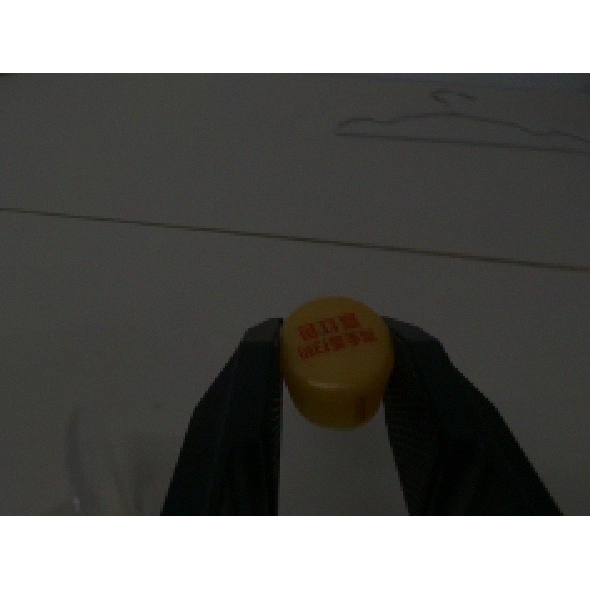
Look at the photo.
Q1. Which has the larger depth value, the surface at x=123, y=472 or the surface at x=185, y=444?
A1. The more distant is the surface at x=123, y=472.

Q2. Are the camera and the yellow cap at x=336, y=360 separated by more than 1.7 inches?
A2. yep

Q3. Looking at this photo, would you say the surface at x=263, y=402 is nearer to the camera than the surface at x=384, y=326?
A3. yep

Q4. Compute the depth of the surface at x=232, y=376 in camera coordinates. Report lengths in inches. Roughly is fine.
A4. Maybe 3 inches.

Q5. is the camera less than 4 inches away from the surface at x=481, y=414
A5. yep

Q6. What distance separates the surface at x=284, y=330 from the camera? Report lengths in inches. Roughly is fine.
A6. Its depth is about 3 inches.

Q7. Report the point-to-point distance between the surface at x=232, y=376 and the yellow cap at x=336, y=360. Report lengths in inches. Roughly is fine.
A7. About 1 inch apart.

